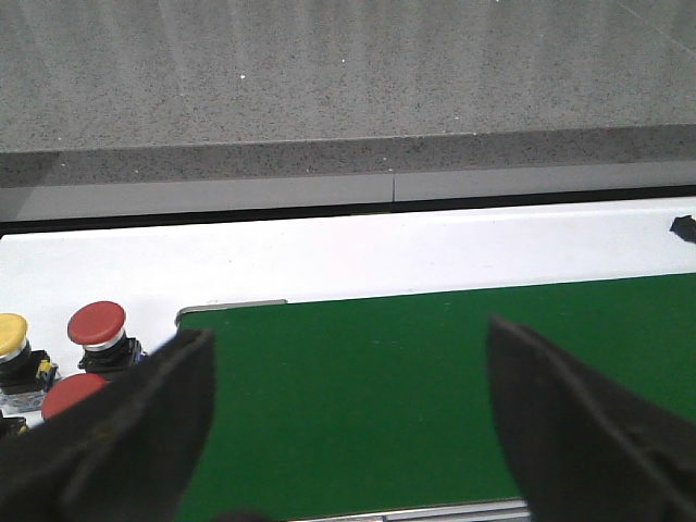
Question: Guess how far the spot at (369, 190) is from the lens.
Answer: 56.3 cm

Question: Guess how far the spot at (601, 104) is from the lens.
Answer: 55.1 cm

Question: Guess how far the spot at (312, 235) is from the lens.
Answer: 54.9 cm

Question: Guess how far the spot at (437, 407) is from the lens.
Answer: 32.0 cm

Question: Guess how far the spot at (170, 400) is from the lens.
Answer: 8.6 cm

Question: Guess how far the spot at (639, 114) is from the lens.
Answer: 53.4 cm

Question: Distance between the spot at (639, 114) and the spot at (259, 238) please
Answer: 40.0 cm

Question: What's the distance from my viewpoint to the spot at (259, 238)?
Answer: 54.6 cm

